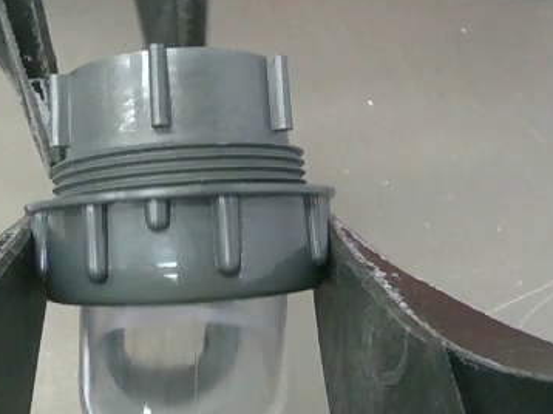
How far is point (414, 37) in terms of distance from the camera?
1.577ft

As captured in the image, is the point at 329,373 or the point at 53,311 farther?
the point at 53,311

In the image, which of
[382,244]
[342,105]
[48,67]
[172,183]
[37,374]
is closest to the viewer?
[172,183]

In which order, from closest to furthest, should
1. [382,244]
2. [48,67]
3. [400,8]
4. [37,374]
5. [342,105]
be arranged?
[48,67] < [37,374] < [382,244] < [342,105] < [400,8]

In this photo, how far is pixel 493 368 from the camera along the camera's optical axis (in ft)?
0.224

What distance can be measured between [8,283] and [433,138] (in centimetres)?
38.9

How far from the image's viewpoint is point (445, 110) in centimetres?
46.2

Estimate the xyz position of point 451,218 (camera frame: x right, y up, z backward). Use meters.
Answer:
(0.118, -0.007, -0.433)

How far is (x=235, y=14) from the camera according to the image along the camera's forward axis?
0.466m

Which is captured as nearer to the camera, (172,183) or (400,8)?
(172,183)

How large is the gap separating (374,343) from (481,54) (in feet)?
1.410

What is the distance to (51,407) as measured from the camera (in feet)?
1.165

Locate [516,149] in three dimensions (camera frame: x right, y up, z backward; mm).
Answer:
(172, 43, -459)

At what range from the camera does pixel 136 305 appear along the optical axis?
0.109 meters

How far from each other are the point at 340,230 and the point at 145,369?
0.166 feet

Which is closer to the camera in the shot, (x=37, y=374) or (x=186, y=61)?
(x=186, y=61)

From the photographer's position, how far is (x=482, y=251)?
428 mm

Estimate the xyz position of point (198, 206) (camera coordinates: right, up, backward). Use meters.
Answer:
(-0.014, 0.000, -0.109)

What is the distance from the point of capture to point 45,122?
13.1cm

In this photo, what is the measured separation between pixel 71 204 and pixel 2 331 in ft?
0.084

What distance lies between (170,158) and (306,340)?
29.7 centimetres

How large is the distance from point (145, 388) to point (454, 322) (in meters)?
0.061

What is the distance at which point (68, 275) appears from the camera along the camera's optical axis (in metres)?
0.112
